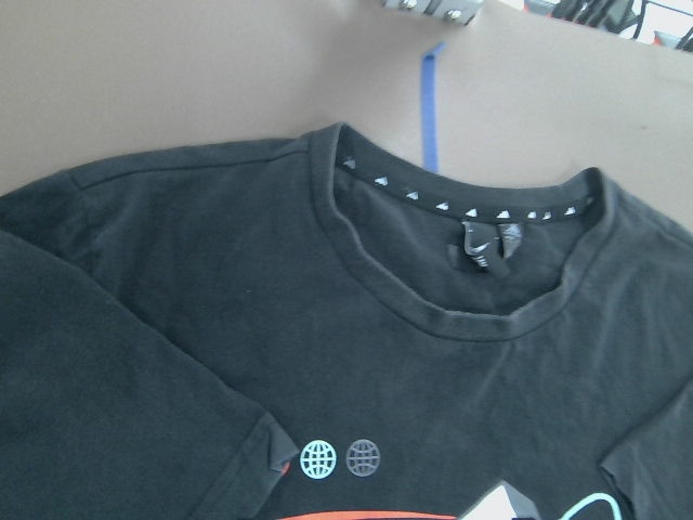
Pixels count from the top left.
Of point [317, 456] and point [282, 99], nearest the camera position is point [317, 456].
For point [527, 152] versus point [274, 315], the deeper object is point [527, 152].
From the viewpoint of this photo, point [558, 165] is 34.5 cm away.
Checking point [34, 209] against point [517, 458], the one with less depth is point [34, 209].
